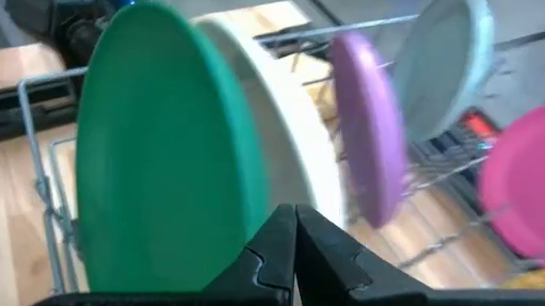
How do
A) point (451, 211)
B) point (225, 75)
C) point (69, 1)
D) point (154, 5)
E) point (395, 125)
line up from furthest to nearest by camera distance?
point (451, 211), point (69, 1), point (395, 125), point (154, 5), point (225, 75)

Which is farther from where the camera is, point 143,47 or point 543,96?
point 543,96

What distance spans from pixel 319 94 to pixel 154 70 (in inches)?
13.18

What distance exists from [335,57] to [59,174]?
341mm

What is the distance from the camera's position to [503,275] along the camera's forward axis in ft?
1.295

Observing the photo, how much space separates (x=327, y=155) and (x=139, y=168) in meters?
0.137

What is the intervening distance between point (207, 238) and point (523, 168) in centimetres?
40.1

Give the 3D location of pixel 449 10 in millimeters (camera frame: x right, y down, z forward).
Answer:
(202, -163, 398)

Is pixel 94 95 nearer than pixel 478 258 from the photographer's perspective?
Yes

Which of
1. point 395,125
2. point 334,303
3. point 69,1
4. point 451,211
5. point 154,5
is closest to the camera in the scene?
point 334,303

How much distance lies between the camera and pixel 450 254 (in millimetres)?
404

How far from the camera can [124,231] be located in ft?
0.852

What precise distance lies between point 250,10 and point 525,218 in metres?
0.565

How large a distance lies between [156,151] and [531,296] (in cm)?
21.8

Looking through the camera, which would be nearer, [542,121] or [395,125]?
[395,125]

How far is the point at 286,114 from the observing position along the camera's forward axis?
0.558 feet

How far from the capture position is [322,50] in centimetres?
59.4

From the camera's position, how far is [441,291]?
1.48 inches

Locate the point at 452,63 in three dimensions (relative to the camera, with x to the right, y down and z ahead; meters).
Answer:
(0.191, -0.095, 0.369)

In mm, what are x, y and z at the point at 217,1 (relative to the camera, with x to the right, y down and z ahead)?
(-352, -959, 2208)

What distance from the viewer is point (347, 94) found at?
284 millimetres

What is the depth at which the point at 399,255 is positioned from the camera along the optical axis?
395 millimetres

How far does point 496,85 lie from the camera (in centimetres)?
204.5
